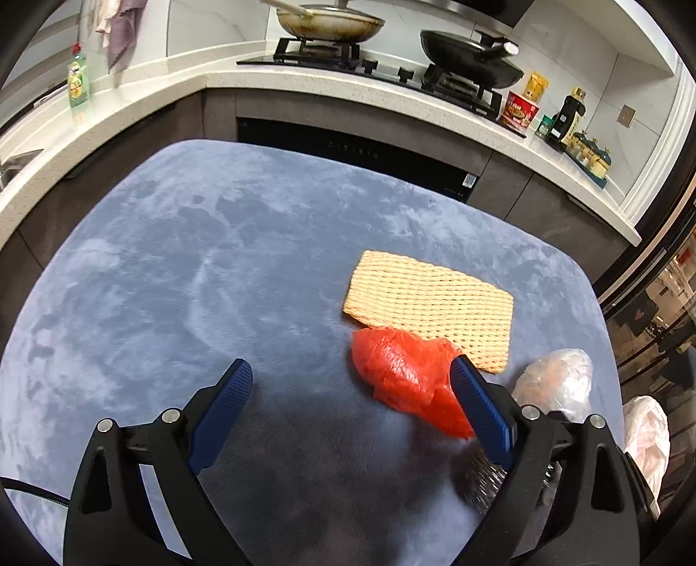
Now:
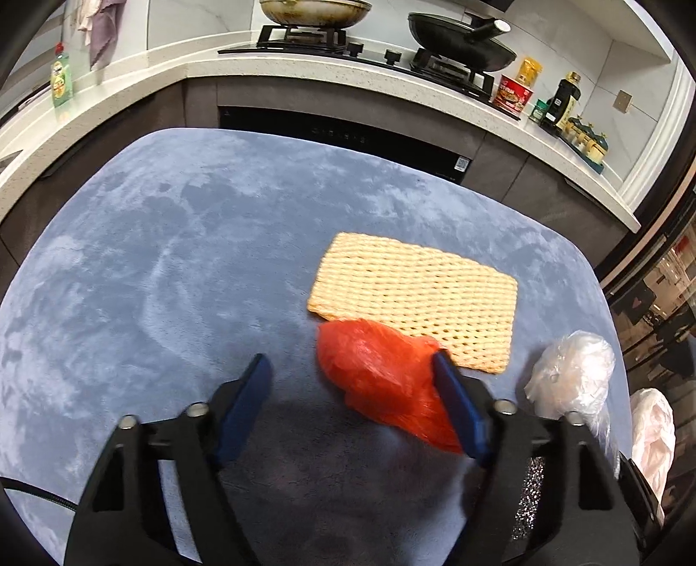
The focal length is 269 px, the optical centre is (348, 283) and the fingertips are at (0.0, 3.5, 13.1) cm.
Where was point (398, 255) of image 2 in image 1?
[416, 271]
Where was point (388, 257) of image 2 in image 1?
[408, 272]
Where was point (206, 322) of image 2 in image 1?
[250, 325]
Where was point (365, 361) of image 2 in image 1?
[390, 363]
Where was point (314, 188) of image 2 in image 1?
[339, 207]
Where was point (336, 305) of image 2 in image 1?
[367, 309]
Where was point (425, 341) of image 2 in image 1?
[439, 343]
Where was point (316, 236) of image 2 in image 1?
[343, 252]
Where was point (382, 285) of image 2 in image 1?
[403, 295]
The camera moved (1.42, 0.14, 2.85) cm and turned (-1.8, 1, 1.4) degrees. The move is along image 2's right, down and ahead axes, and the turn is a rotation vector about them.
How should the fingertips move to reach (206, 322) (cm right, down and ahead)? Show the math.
In image 1: (250, 325)
Lens distortion: too large to triangulate
Depth ~ 13.5 cm
Right of the camera ~ -8.0 cm
Down from the camera ~ 2.2 cm
From the fingertips = (right, down, depth) - fingertips = (-8.0, 2.2, 13.5) - (0.0, 3.5, 13.1) = (-8.0, -1.3, 0.4) cm
Between the fingers? no
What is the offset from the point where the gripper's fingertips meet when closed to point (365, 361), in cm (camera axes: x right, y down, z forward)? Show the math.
In image 1: (390, 363)
Lens distortion: too large to triangulate
Depth ~ 9.7 cm
Right of the camera = (x - centre x) * depth / focal length = (365 - 348) * 9.7 / 269 = 0.6 cm
Down from the camera = (y - centre y) * depth / focal length = (361 - 283) * 9.7 / 269 = 2.8 cm
From the fingertips = (right, down, depth) - fingertips = (0.6, 2.8, 9.7) - (0.0, 3.5, 13.1) = (0.6, -0.7, -3.4) cm
Between the fingers? maybe
